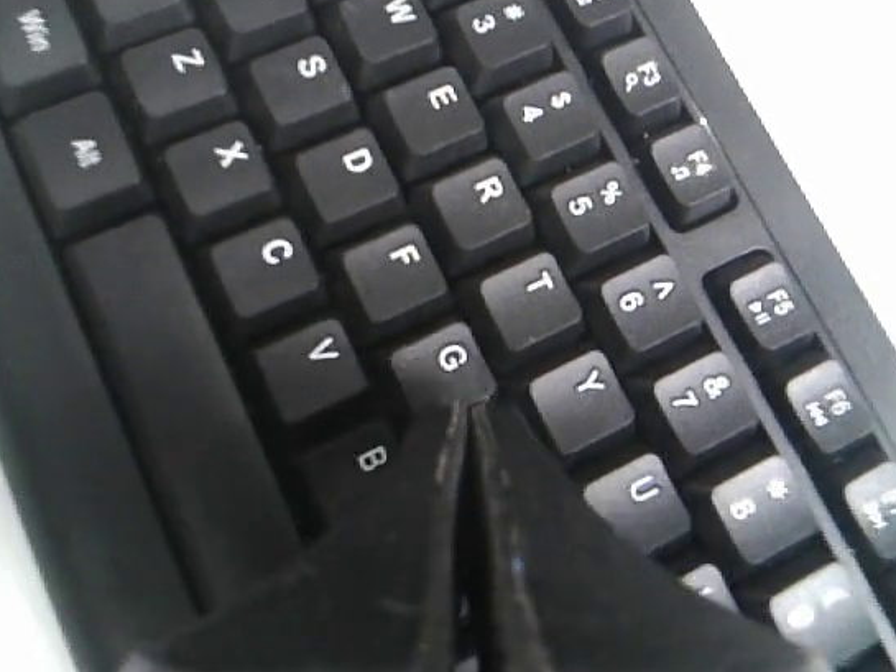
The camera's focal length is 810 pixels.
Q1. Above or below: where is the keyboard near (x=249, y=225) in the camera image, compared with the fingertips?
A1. Above.

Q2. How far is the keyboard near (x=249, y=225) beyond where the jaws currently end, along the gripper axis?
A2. 3 cm.

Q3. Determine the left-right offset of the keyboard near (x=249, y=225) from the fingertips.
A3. Left by 4 cm.

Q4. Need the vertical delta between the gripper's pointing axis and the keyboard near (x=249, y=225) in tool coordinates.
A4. Up by 3 cm.

